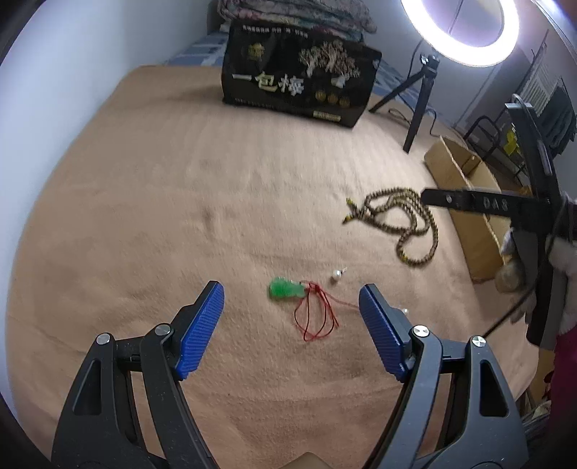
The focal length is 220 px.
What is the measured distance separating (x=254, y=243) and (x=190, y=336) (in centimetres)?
13.5

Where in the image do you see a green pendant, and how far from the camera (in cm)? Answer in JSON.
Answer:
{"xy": [284, 288], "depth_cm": 18.4}

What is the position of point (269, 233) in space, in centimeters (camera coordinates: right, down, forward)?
(-1.9, 0.6, 20.9)

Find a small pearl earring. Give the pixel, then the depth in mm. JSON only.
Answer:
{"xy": [337, 276], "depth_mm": 199}

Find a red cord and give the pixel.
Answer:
(317, 318)

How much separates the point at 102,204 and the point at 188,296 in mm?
148

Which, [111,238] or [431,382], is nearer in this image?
[431,382]

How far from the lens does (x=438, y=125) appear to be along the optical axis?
526 millimetres

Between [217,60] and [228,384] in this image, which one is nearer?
[228,384]

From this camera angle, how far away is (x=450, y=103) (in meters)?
1.388

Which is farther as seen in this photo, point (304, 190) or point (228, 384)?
point (304, 190)

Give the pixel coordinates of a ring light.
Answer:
(458, 32)

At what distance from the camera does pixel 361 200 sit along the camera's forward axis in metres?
0.260

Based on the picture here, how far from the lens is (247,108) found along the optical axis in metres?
0.316

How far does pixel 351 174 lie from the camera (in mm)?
281

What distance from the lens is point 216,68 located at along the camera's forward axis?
38.6 centimetres

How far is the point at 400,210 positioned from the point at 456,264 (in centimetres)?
11.7

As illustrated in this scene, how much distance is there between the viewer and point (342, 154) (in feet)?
0.986

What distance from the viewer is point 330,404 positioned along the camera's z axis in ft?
0.459

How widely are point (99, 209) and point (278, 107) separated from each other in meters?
0.294

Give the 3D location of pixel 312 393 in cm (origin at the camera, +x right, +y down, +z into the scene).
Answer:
(1.9, 13.5, 14.4)
